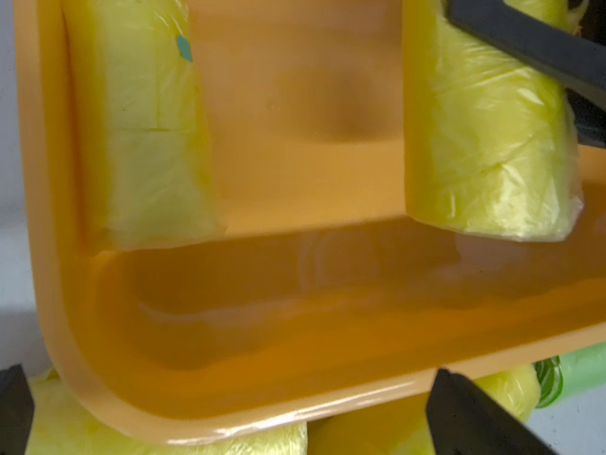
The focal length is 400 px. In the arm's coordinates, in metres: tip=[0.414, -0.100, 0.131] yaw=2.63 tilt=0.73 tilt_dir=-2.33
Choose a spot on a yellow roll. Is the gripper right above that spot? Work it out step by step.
Yellow roll: pixel (140, 118)
Going straight down, the gripper lands at: (200, 333)
Error right in the image ≈ -0.031 m
Error up in the image ≈ 0.082 m
Image right, in the arm's axes = (cos(yaw), sin(yaw)) = (cos(2.63), sin(2.63)) = (-0.872, 0.490)
Image up, in the arm's axes = (-sin(yaw), cos(yaw)) = (-0.490, -0.872)
Move = error right * image right + error up * image up = -0.031 * (-0.872, 0.490) + 0.082 * (-0.490, -0.872) = (-0.013, -0.087) m
Goal = tip + move = (0.414, -0.100) + (-0.013, -0.087) = (0.401, -0.187) m
Length of the move = sqrt((-0.013)^2 + (-0.087)^2) = 0.088 m
Lined up (within 0.02 m)? 0.088 >= 0.02, so no
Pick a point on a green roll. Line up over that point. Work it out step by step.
Green roll: pixel (577, 371)
Going straight down, the gripper lands at: (200, 333)
Error right in the image ≈ 0.174 m
Error up in the image ≈ -0.017 m
Image right, in the arm's axes = (cos(yaw), sin(yaw)) = (cos(2.63), sin(2.63)) = (-0.872, 0.490)
Image up, in the arm's axes = (-sin(yaw), cos(yaw)) = (-0.490, -0.872)
Move = error right * image right + error up * image up = 0.174 * (-0.872, 0.490) + (-0.017) * (-0.490, -0.872) = (-0.143, 0.100) m
Goal = tip + move = (0.414, -0.100) + (-0.143, 0.100) = (0.271, 0.000) m
Length of the move = sqrt((-0.143)^2 + 0.100^2) = 0.174 m
Already lined up (within 0.02 m)? 0.174 >= 0.02, so no
